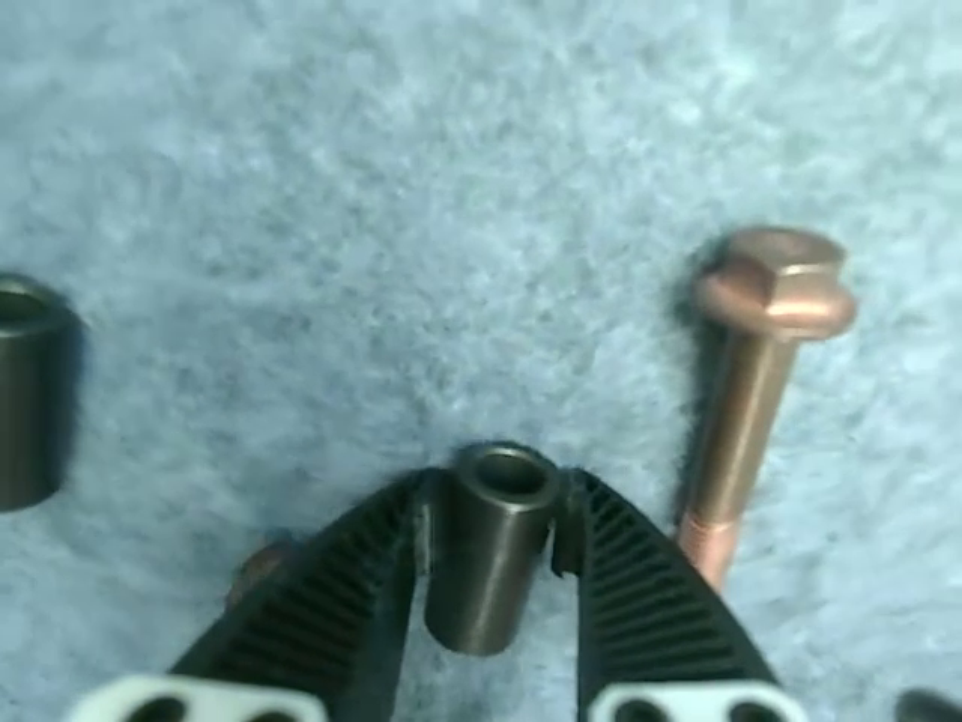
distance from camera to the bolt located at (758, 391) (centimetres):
10
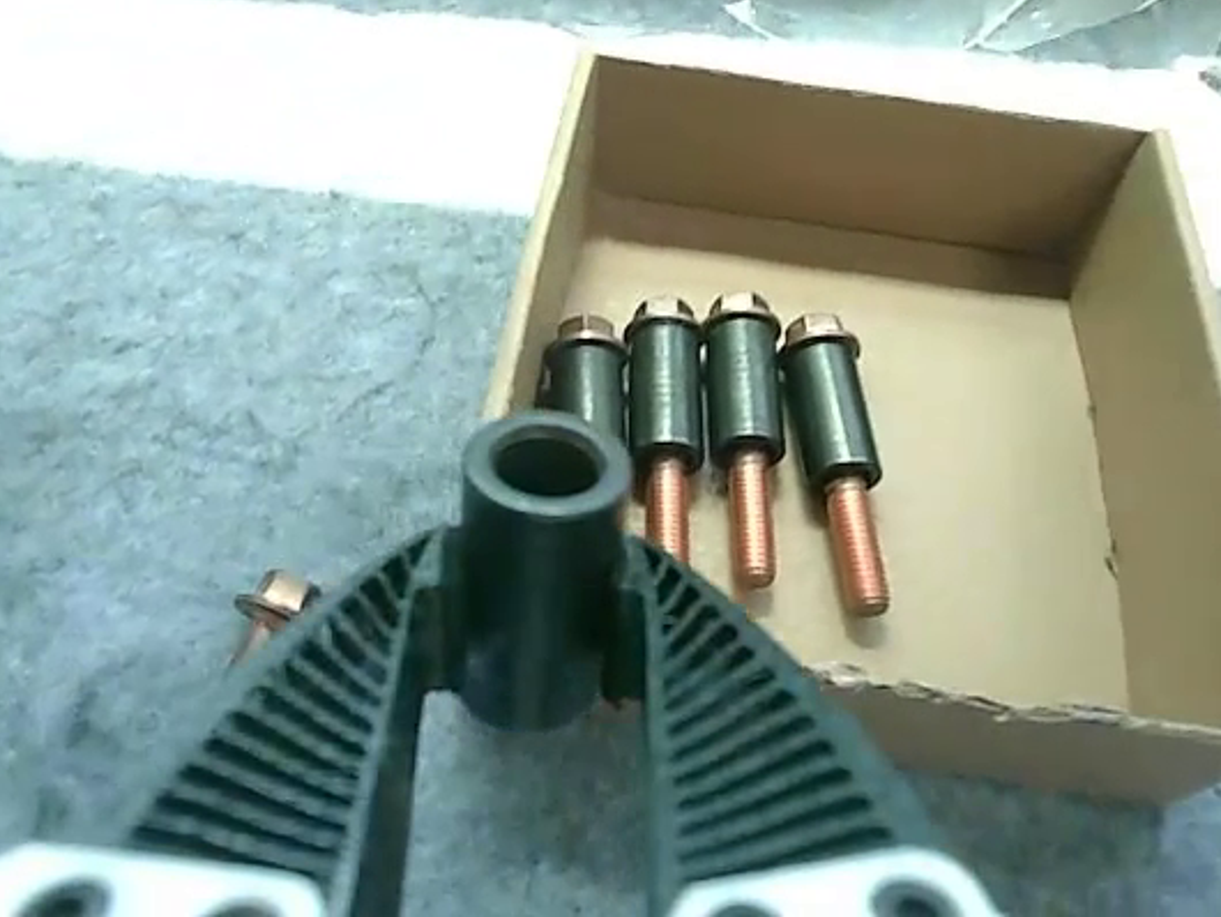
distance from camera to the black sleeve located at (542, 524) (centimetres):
10
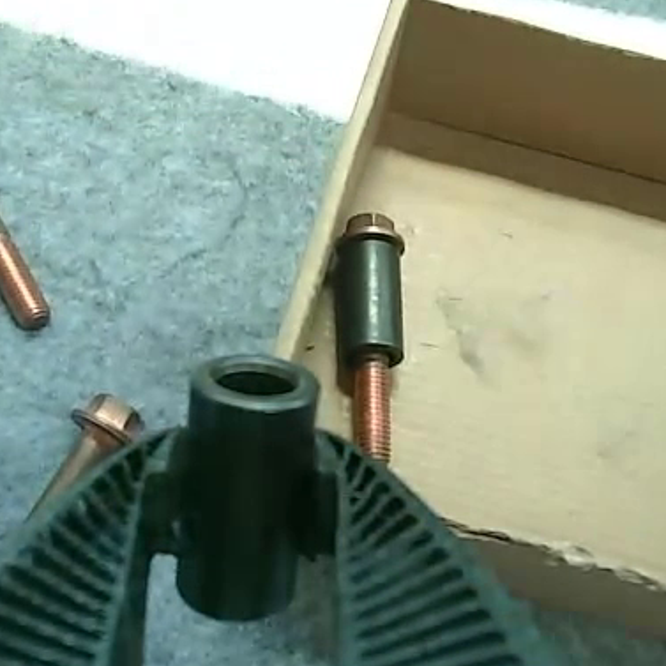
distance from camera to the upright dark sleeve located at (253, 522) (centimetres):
11
